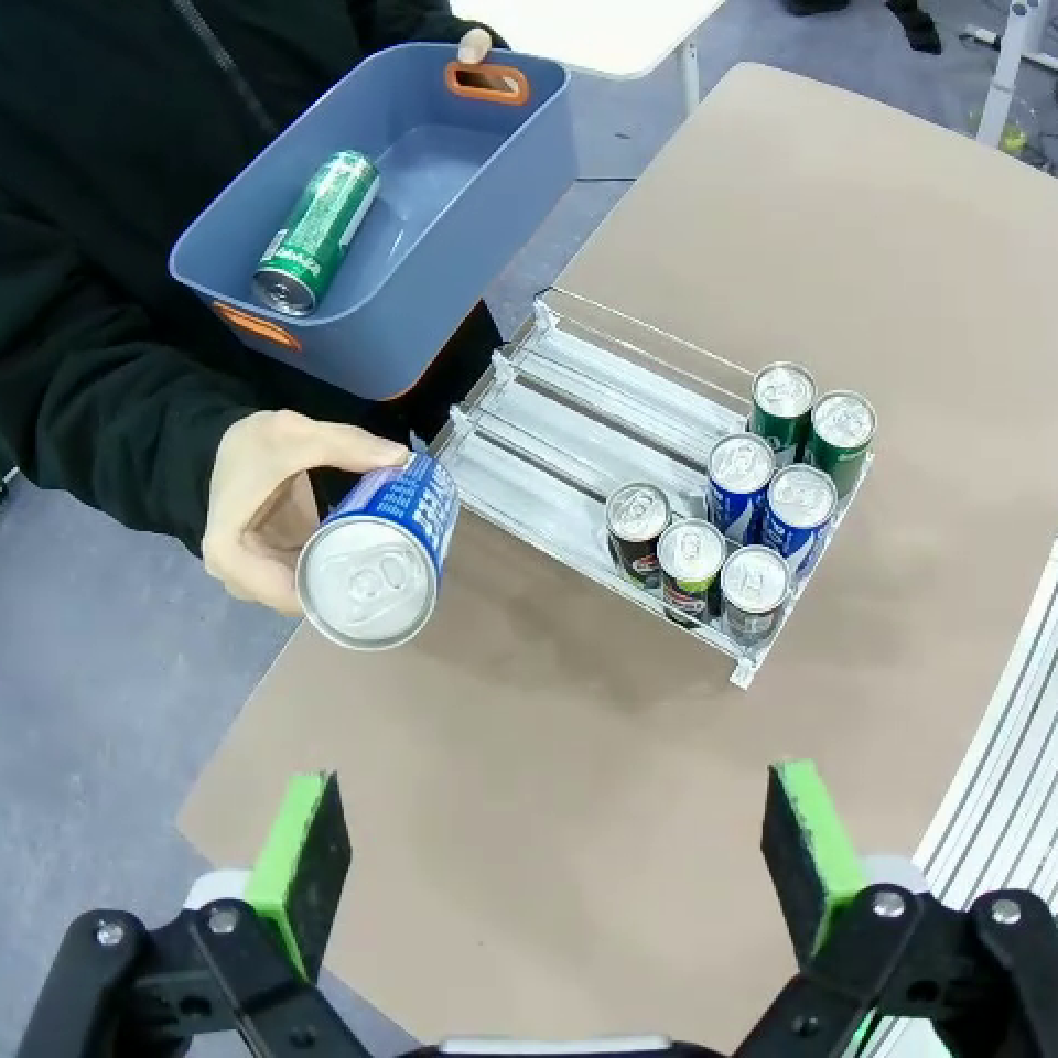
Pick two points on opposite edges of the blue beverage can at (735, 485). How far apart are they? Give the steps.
True span ≈ 4.3 cm
Edge pixels: (708, 479), (764, 493)
Span in pixels = √((764 - 708)² + (493 - 479)²) = 58 px
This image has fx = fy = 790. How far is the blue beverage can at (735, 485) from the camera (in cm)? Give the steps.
Distance from the camera = focal length · true span / span in pixels = 790 · 4.3 / 58 = 58.6 cm
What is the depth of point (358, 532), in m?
0.31
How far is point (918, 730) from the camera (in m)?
0.62
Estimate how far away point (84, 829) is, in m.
1.61
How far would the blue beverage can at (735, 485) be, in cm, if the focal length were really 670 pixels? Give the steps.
Distance from the camera = focal length · true span / span in pixels = 670 · 4.3 / 58 = 49.7 cm
